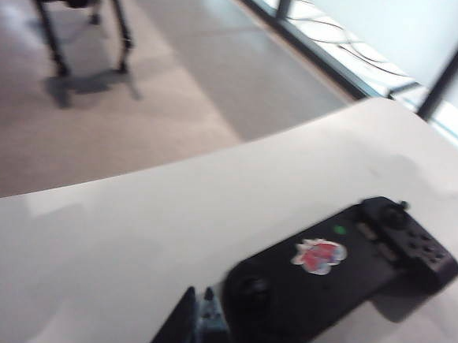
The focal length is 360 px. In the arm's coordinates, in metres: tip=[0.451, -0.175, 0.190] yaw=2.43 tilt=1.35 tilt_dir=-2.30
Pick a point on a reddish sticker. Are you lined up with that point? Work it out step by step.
Reddish sticker: pixel (318, 255)
Where the gripper would land if it went straight down: below the picture
Error right in the picture ~ 0.104 m
Error up in the picture ~ 0.143 m
Picture right, in the arm's axes = (cos(yaw), sin(yaw)) = (cos(2.43), sin(2.43)) = (-0.757, 0.653)
Picture up, in the arm's axes = (-sin(yaw), cos(yaw)) = (-0.653, -0.757)
Move = error right * picture right + error up * picture up = 0.104 * (-0.757, 0.653) + 0.143 * (-0.653, -0.757) = (-0.172, -0.040) m
Goal = tip + move = (0.451, -0.175) + (-0.172, -0.040) = (0.279, -0.215) m
Distance to move = sqrt((-0.172)**2 + (-0.040)**2) = 0.177 m
Lined up (within 0.02 m)? 0.177 >= 0.02, so no
